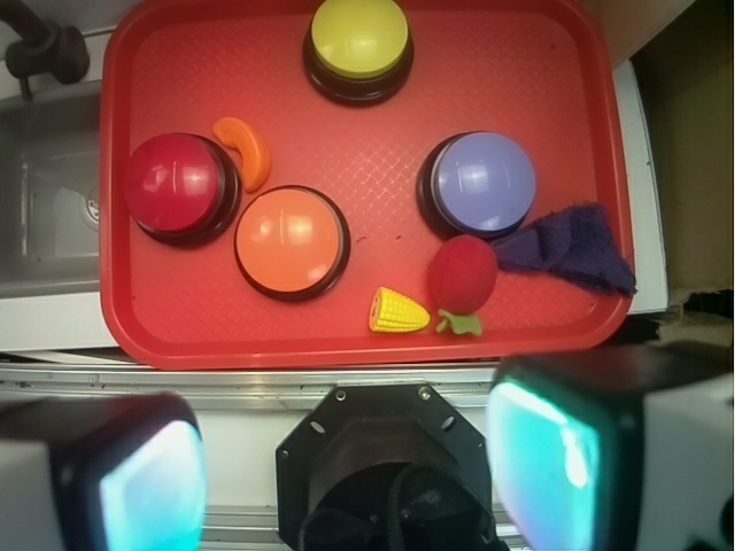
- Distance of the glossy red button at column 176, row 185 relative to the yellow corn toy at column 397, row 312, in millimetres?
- They're about 178 millimetres apart.
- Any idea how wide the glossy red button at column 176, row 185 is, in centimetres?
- I'd put it at 7.8 centimetres.
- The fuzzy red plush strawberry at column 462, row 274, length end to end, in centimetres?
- Probably 6.7 centimetres.
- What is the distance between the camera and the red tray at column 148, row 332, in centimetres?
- 28.9 centimetres or so.
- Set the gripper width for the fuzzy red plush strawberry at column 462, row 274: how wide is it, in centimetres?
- I'd put it at 4.3 centimetres.
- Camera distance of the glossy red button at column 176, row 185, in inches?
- Around 10.2 inches.
